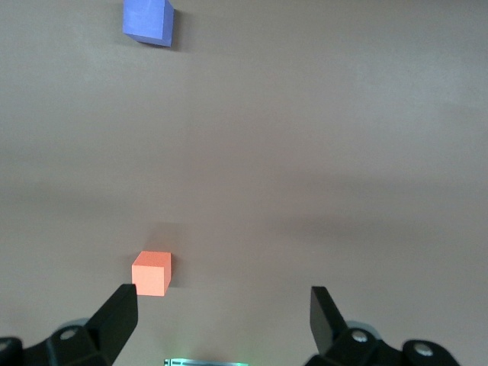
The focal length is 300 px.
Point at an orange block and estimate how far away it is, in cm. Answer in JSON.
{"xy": [152, 273], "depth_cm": 55.2}
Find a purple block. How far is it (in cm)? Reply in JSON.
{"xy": [149, 19], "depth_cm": 44.0}
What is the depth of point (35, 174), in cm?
55.6
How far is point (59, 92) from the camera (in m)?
0.518
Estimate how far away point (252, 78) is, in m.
0.522
